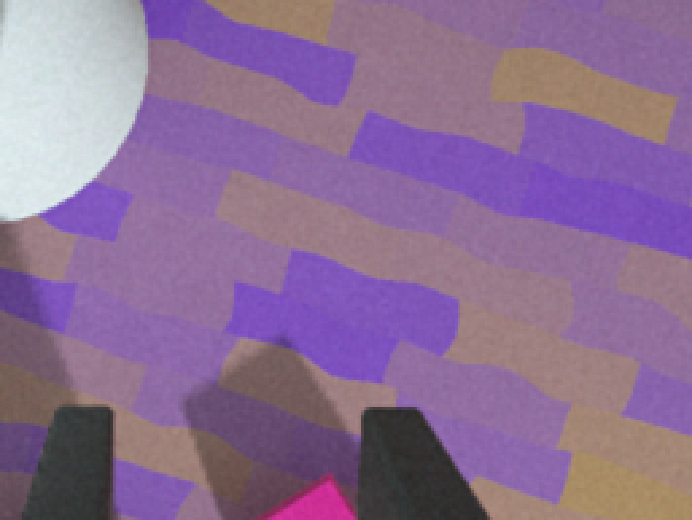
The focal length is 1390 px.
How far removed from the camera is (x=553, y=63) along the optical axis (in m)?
0.261

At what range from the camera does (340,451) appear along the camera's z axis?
0.258 metres

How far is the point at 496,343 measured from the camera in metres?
0.259

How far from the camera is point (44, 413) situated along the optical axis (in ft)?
0.846

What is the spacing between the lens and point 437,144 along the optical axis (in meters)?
0.261
